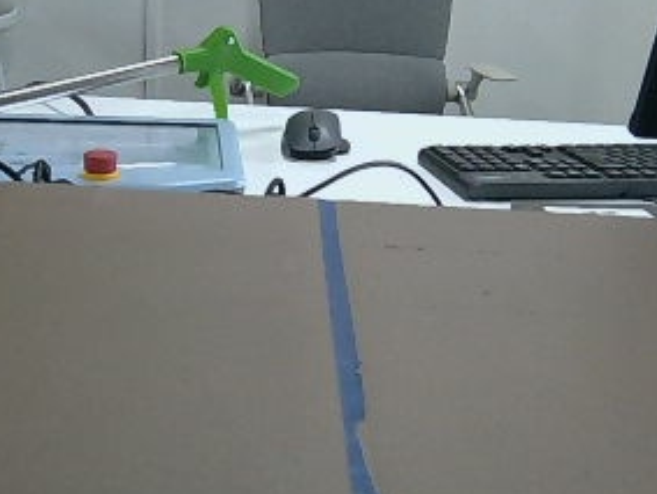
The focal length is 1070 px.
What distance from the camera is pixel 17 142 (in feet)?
3.267

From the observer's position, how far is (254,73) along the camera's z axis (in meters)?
1.176

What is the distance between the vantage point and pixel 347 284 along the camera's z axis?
54.3cm

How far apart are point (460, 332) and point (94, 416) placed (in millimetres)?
179

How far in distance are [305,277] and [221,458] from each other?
0.178m

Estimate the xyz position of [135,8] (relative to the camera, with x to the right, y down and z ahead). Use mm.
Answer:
(-450, -558, 2482)

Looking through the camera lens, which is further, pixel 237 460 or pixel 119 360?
pixel 119 360

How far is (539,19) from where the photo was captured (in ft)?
8.444

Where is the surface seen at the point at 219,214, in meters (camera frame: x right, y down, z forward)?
(-0.064, -0.019, 0.626)

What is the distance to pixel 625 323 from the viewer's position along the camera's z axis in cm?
52.4

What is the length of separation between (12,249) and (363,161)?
0.624 m

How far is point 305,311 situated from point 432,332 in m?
0.060

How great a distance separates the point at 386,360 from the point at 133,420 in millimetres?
119

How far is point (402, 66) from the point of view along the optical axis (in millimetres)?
2368

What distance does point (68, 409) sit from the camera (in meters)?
0.403

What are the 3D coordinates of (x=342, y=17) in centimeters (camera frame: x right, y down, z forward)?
(3.0, -50.4, 235.7)

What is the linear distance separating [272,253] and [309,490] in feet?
0.733

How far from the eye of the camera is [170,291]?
0.515m

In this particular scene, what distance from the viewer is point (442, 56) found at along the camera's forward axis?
7.960 ft
